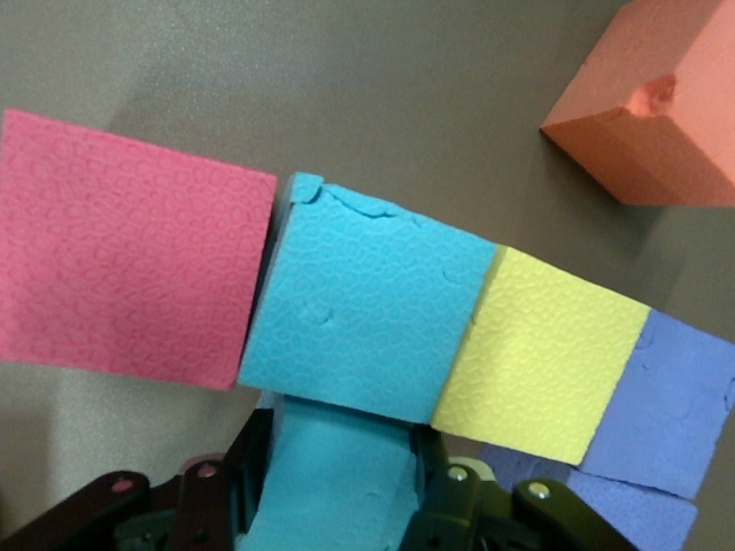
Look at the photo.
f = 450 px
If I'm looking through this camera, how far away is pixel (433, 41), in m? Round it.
0.17 metres.

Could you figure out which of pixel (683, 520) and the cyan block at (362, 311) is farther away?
Pixel (683, 520) is farther.

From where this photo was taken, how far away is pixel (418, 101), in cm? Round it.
Looks like 18 centimetres.

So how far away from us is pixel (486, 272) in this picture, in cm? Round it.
Somewhere near 13 centimetres.

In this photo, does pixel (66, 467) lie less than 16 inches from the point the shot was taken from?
yes

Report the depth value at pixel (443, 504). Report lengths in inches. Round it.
About 4 inches from the camera.

